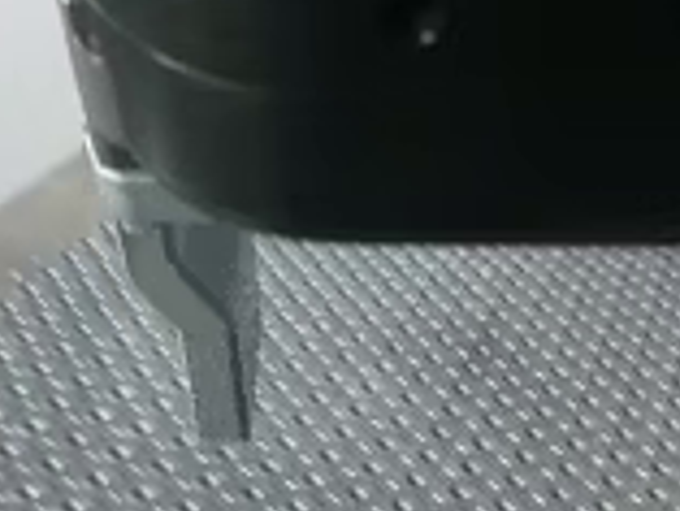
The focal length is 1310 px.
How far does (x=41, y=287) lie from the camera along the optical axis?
2.189 feet

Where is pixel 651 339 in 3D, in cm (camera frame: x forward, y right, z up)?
(69.0, 16.5, -4.5)

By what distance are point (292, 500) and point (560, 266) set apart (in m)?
0.279

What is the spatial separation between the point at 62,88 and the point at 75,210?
942 millimetres

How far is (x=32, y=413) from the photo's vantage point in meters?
0.573

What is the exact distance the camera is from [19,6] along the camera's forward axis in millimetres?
1623

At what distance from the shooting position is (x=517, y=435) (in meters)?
0.600

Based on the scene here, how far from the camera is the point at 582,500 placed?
0.561m

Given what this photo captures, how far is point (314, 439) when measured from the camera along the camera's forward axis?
0.578 m

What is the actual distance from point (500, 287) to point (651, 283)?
0.093 m

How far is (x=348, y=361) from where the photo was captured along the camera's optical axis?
640 mm

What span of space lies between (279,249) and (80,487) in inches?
9.25

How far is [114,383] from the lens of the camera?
0.600m

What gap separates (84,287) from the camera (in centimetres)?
67.2

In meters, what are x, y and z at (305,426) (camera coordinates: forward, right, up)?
(0.586, -0.016, -0.077)

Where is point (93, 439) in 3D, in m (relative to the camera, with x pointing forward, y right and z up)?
(0.562, -0.105, -0.079)
